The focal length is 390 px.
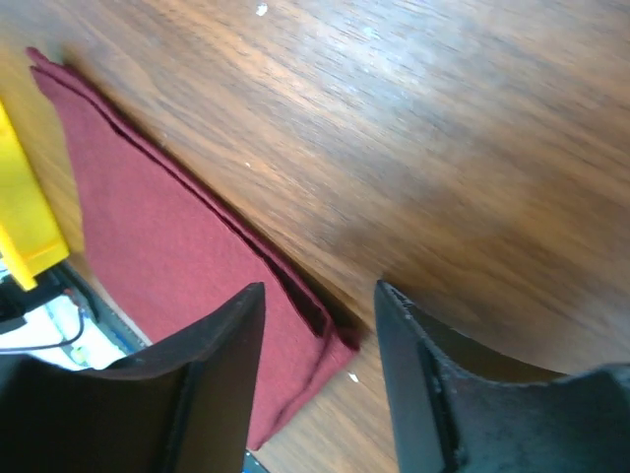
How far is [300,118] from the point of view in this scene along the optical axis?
0.13 metres

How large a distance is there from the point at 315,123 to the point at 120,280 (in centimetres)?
31.9

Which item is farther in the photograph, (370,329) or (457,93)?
(370,329)

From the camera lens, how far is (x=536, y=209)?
9.8 cm

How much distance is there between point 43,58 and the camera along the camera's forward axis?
0.750 feet

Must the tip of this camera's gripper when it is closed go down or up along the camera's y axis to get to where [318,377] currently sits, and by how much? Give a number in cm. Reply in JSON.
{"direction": "down", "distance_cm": 5.1}

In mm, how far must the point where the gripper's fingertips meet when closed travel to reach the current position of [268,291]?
53

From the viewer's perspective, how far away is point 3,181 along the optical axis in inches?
15.28

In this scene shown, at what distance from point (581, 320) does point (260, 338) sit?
0.325ft

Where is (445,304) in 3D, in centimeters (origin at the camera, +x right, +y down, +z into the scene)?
(4.2, 2.1, 13.4)

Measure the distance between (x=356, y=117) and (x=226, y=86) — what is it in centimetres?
6.0

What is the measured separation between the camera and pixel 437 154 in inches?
4.26

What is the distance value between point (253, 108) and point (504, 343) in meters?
0.12

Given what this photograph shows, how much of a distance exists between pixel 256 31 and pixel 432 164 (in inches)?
2.86

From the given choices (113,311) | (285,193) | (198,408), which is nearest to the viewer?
(198,408)

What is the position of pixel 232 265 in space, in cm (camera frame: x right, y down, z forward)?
(-5.0, 1.3, 21.4)

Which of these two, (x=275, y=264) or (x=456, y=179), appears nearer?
(x=456, y=179)

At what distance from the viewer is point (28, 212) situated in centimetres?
42.4

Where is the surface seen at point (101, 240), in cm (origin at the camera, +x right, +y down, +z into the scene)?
(-20.0, -0.2, 34.8)

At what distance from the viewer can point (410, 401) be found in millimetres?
92

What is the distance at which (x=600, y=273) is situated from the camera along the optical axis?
0.10m

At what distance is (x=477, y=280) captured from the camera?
0.12m

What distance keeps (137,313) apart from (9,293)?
11.25 inches

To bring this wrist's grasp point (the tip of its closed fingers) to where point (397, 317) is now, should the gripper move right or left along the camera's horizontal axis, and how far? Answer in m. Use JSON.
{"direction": "right", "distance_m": 0.022}

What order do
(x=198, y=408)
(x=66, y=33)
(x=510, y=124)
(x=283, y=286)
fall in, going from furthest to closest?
1. (x=66, y=33)
2. (x=283, y=286)
3. (x=510, y=124)
4. (x=198, y=408)

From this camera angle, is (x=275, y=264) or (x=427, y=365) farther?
(x=275, y=264)

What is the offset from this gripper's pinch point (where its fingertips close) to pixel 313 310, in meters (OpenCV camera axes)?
(-0.003, 0.013, 0.029)
